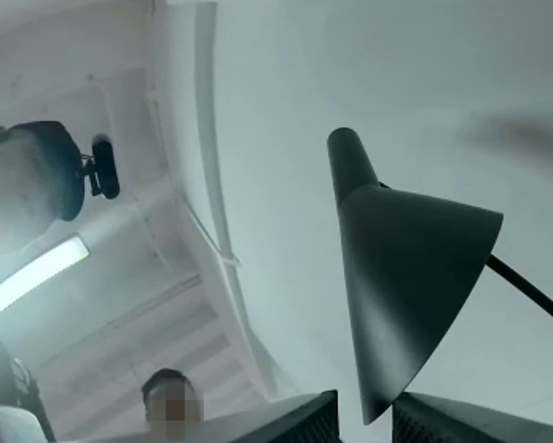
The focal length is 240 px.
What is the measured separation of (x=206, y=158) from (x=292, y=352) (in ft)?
3.540

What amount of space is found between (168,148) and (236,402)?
367.4cm

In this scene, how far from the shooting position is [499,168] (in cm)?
20.5

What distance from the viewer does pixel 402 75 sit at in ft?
0.957

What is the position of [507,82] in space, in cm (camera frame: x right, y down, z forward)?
(22.8, -17.1, 17.3)

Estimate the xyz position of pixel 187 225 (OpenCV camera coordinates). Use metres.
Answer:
(-0.764, 0.021, 2.164)

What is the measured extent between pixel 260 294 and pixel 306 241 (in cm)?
71.8

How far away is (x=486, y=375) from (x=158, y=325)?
3.511 meters

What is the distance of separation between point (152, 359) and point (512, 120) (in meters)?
4.247

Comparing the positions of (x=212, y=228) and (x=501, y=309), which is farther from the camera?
(x=212, y=228)

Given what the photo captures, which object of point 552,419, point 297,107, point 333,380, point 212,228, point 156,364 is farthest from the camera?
point 156,364

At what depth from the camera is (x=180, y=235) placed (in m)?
2.484

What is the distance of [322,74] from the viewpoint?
42.9 centimetres

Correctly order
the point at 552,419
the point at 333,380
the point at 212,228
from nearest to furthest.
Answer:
1. the point at 552,419
2. the point at 333,380
3. the point at 212,228

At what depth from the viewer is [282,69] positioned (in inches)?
20.89

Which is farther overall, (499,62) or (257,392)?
(257,392)

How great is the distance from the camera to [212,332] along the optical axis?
3.761m

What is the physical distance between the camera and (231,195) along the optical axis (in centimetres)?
108.5

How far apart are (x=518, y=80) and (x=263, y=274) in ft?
3.496

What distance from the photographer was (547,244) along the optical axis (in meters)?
0.163

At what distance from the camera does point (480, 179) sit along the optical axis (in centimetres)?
23.0

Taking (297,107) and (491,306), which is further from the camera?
(297,107)

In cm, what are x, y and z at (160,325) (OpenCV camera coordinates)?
(-157.4, 125.8, 302.0)
